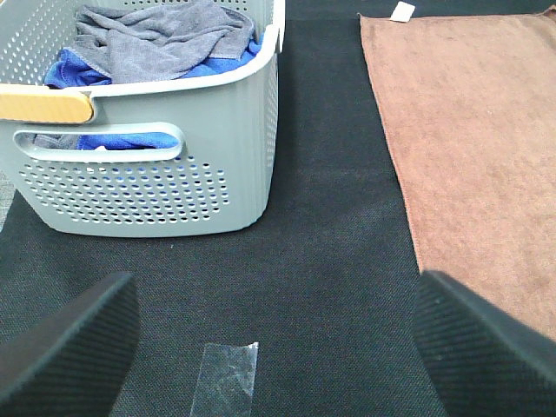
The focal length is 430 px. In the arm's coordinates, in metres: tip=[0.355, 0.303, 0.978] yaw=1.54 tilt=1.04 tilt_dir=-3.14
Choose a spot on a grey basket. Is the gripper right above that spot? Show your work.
Grey basket: at (157, 166)
Spot straight below the gripper: below the picture
Offset right in the picture: about -0.097 m
Offset up in the picture: about 0.174 m
Picture right, in the arm's axes = (cos(yaw), sin(yaw)) = (cos(1.54), sin(1.54)) = (0.031, 1.000)
Picture up, in the arm's axes = (-sin(yaw), cos(yaw)) = (-1.000, 0.031)
Move = offset right * picture right + offset up * picture up = -0.097 * (0.031, 1.000) + 0.174 * (-1.000, 0.031) = (-0.177, -0.092) m
Goal = tip + move = (0.355, 0.303) + (-0.177, -0.092) = (0.178, 0.211) m
Distance to move = sqrt((-0.177)^2 + (-0.092)^2) = 0.199 m
Lined up (within 0.02 m)? 0.199 >= 0.02, so no
